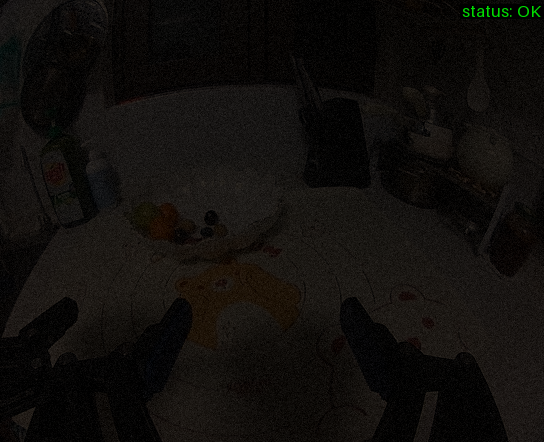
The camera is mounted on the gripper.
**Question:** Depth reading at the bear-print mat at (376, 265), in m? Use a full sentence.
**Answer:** The distance between the camera and the bear-print mat at (376, 265) comes out to 0.347 meters.

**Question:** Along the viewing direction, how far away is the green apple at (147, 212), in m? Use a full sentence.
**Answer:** Judging by eye, the green apple at (147, 212) is 0.347 meters from the camera.

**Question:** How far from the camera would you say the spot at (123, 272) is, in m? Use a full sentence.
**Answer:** The range from the camera to the spot at (123, 272) is 0.315 meters.

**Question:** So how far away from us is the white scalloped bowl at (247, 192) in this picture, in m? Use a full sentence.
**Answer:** Judging by eye, the white scalloped bowl at (247, 192) is 0.481 meters from the camera.

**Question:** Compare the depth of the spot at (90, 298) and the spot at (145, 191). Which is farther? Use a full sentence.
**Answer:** When the spot at (90, 298) and the spot at (145, 191) are compared by camera distance, the farther is the spot at (145, 191).

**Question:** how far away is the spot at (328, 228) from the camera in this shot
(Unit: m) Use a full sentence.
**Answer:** The z-distance from the camera to the spot at (328, 228) is 0.431 meters.

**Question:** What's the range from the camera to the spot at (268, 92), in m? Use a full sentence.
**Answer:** Along the camera's viewing axis, the spot at (268, 92) is 0.515 meters out.

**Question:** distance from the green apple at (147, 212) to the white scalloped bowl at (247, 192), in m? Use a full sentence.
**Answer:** The distance separating the green apple at (147, 212) and the white scalloped bowl at (247, 192) is roughly 0.208 meters.

